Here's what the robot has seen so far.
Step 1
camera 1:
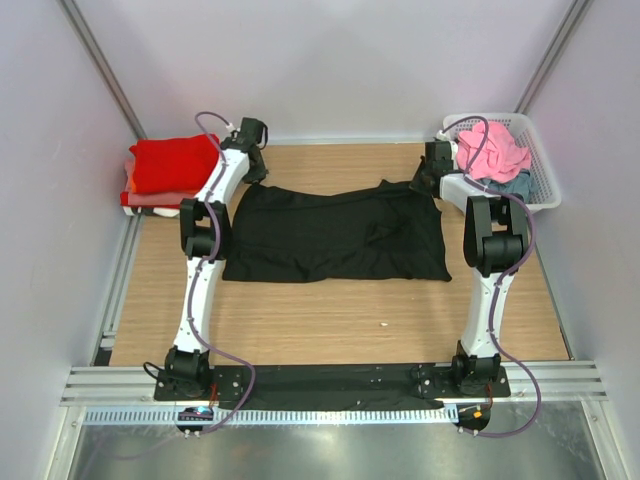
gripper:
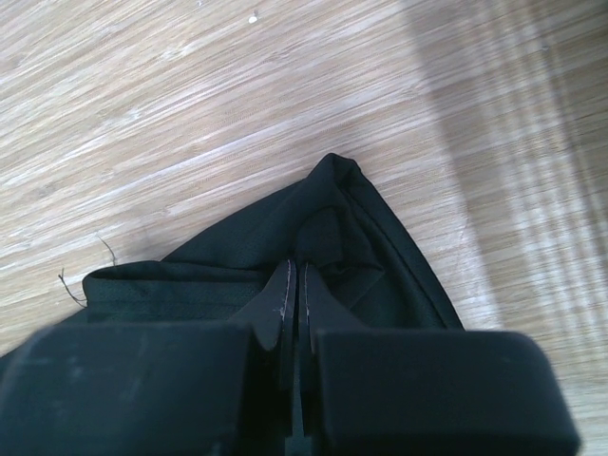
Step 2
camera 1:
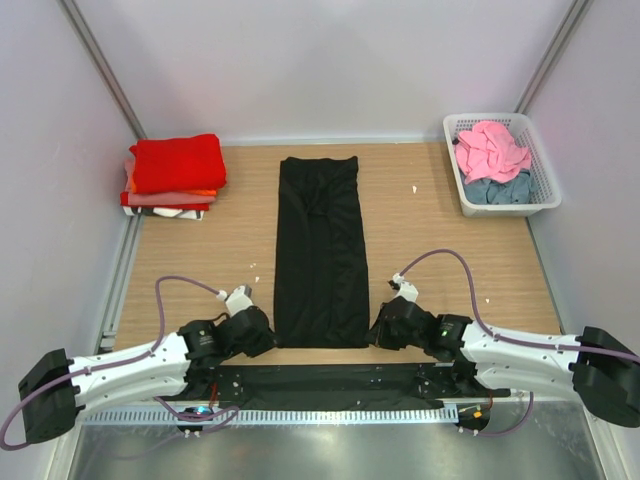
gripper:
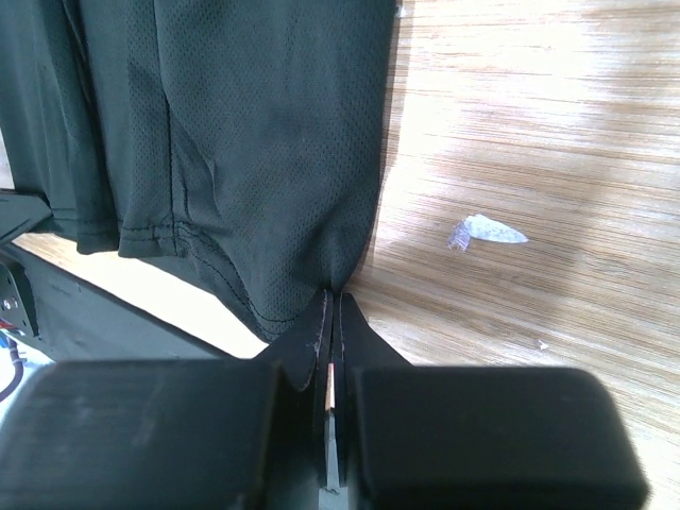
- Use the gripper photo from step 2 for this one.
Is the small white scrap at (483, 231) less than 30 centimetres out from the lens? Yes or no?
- yes
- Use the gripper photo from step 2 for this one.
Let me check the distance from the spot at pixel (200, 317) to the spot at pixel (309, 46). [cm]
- That's roughly 15.0 centimetres.
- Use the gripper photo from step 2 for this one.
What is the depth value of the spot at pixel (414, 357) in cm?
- Looks like 14.6 centimetres.
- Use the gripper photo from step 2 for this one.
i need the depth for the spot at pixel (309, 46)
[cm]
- I'd say 11.7 centimetres.
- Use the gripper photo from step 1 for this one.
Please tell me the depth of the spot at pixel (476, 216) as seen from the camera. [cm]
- About 14.8 centimetres from the camera.
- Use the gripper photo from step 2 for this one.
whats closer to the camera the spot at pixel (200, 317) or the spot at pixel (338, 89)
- The nearer one is the spot at pixel (338, 89).
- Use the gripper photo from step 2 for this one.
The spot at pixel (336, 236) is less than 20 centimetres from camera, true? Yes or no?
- yes
